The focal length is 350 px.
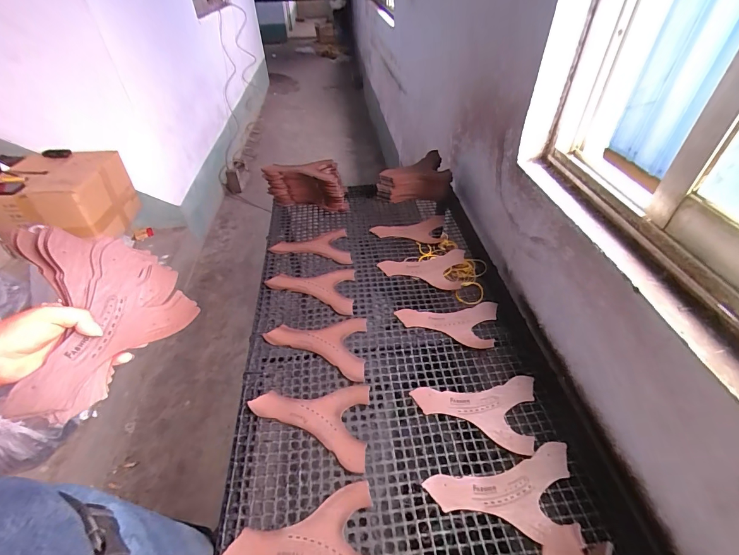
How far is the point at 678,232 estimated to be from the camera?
0.540m

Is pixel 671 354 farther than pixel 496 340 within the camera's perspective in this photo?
No

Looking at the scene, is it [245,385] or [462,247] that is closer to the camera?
[245,385]

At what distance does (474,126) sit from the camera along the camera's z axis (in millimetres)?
1010

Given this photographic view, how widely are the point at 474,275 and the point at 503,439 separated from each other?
1.307ft

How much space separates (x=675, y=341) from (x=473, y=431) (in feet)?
1.050

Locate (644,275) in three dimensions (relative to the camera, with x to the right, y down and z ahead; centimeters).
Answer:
(40.1, -0.3, 51.3)

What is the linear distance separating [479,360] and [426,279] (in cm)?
25.1

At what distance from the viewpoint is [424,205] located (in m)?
1.109

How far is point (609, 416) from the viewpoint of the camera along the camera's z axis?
1.875 ft

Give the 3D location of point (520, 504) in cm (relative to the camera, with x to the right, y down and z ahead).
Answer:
(22.4, 33.6, 52.2)

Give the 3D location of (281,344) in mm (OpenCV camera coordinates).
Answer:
(-183, 140, 732)

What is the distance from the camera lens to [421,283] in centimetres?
86.8

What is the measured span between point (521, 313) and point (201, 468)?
120.4 centimetres

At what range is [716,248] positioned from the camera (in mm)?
483

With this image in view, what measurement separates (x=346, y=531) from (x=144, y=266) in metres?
0.478

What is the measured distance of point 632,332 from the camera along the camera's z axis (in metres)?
0.515

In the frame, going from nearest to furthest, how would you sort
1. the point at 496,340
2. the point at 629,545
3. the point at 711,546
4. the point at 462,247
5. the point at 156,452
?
the point at 711,546 → the point at 629,545 → the point at 496,340 → the point at 462,247 → the point at 156,452

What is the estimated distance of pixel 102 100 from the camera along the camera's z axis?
58.21 inches

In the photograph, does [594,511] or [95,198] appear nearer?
[594,511]

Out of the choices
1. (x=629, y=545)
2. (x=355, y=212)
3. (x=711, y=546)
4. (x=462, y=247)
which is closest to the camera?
(x=711, y=546)

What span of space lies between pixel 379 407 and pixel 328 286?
12.48 inches

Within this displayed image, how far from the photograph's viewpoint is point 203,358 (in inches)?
61.39
